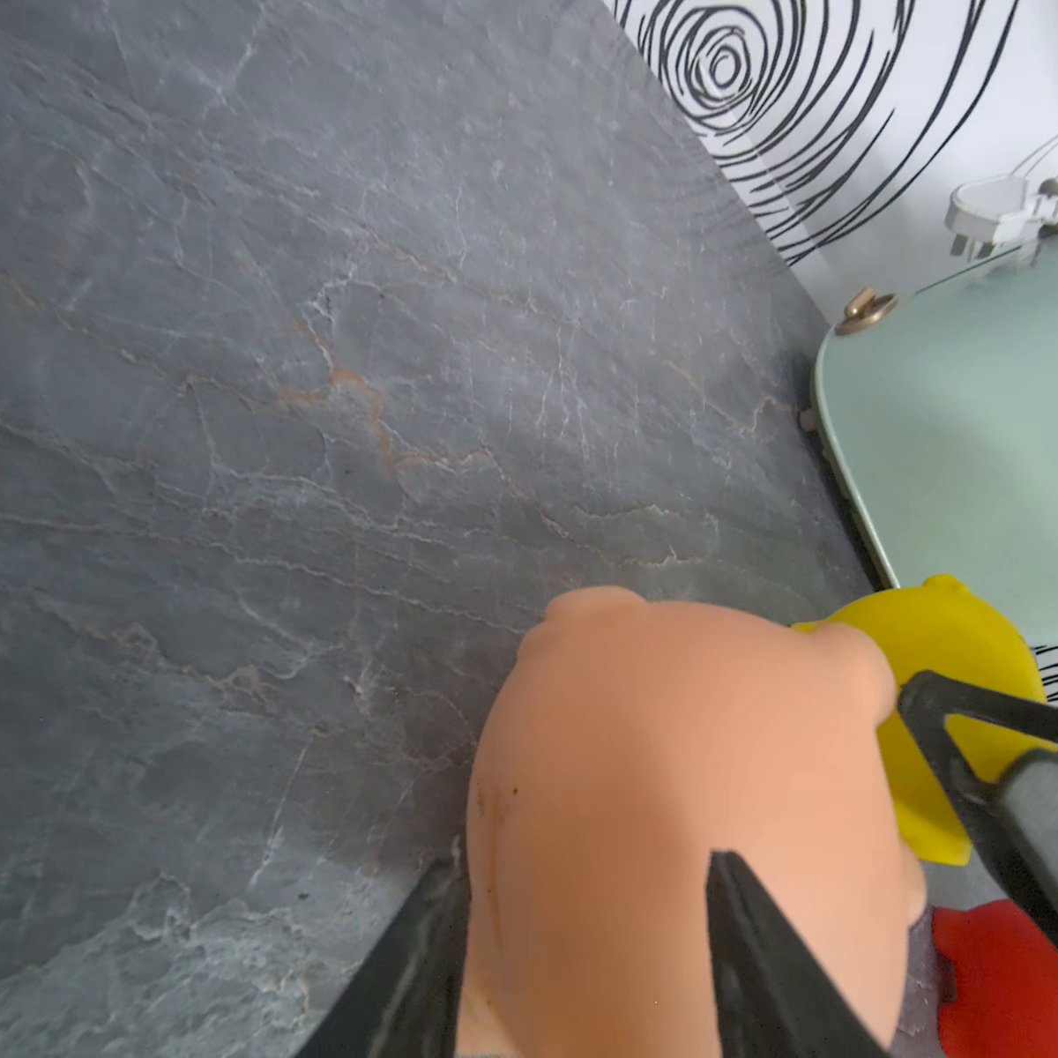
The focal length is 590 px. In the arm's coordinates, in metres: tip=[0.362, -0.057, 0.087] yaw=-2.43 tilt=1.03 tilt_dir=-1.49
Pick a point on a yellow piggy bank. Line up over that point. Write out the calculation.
Yellow piggy bank: at (934, 641)
Spot straight below the gripper: (357, 817)
Gap right in the picture ~ 0.223 m
Gap up in the picture ~ 0.055 m
Picture right, in the arm's axes = (cos(yaw), sin(yaw)) = (cos(-2.43), sin(-2.43)) = (-0.757, -0.653)
Picture up, in the arm's axes = (-sin(yaw), cos(yaw)) = (0.653, -0.757)
Move = gap right * picture right + gap up * picture up = 0.223 * (-0.757, -0.653) + 0.055 * (0.653, -0.757) = (-0.133, -0.187) m
New position = tip + move = (0.362, -0.057) + (-0.133, -0.187) = (0.229, -0.244) m
Distance to move = sqrt((-0.133)**2 + (-0.187)**2) = 0.229 m
Already lined up (within 0.02 m)? 0.229 >= 0.02, so no
